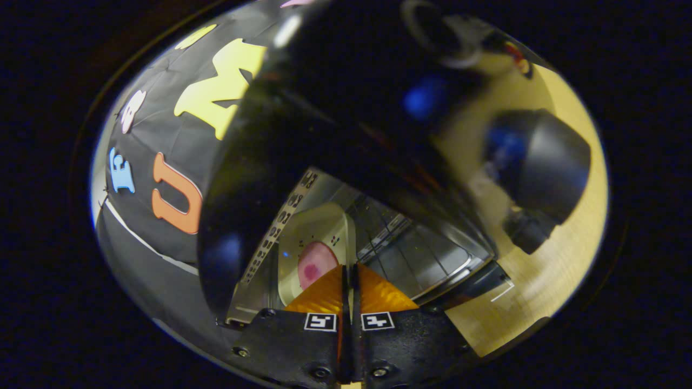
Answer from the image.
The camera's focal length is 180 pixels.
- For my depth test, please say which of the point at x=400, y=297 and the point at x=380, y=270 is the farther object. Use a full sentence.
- Of the point at x=400, y=297 and the point at x=380, y=270, the one sitting further away is the point at x=380, y=270.
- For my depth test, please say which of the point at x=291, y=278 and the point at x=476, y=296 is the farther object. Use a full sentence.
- Of the point at x=291, y=278 and the point at x=476, y=296, the one sitting further away is the point at x=291, y=278.
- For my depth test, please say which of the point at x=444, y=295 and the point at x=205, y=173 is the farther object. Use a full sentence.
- Of the point at x=444, y=295 and the point at x=205, y=173, the one sitting further away is the point at x=205, y=173.
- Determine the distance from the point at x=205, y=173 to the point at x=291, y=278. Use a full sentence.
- Between the point at x=205, y=173 and the point at x=291, y=278, the distance is 0.467 m.
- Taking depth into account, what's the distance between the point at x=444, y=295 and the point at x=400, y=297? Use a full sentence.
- Going straight from the point at x=444, y=295 to the point at x=400, y=297 covers 0.075 m.
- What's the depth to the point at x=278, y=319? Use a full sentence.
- From the lens, the point at x=278, y=319 is about 0.058 m away.
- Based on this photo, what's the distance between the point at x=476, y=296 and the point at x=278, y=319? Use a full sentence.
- The real-world distance between the point at x=476, y=296 and the point at x=278, y=319 is approximately 0.155 m.
